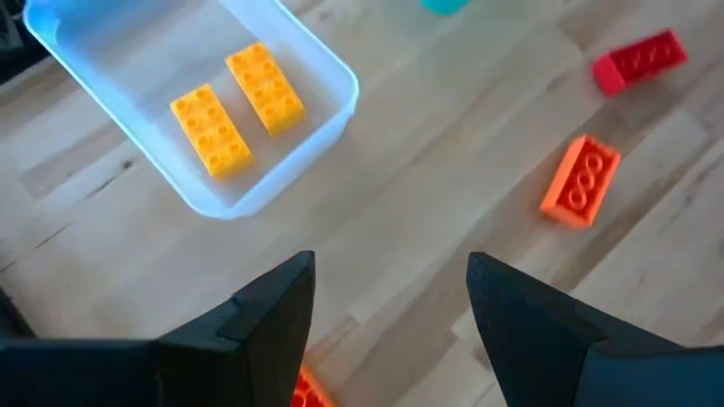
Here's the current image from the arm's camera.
**Question:** An arrow in the image starts at the yellow studded block at <255, 68> and ends at the orange block at <586, 170>. Ignoring vertical movement, which way does it point, left or right?
a: right
b: left
**Answer:** a

**Question:** Would the left-right distance between the orange block at <586, 170> and the yellow studded block at <255, 68> start shrinking if the orange block at <586, 170> rolled toward the right of the picture?
a: yes
b: no
**Answer:** b

**Question:** If you read the image row by row starting at the bottom edge, which of the yellow studded block at <255, 68> or the orange block at <586, 170> comes up first?
a: the orange block
b: the yellow studded block
**Answer:** a

